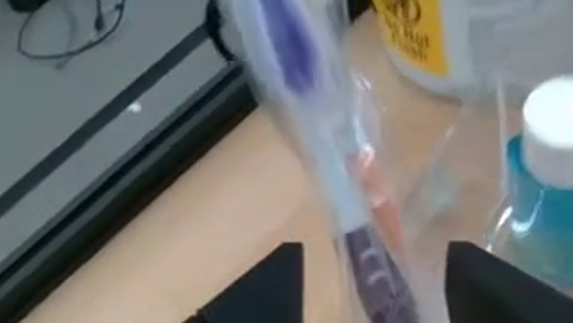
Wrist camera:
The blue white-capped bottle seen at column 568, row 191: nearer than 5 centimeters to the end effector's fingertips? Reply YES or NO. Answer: NO
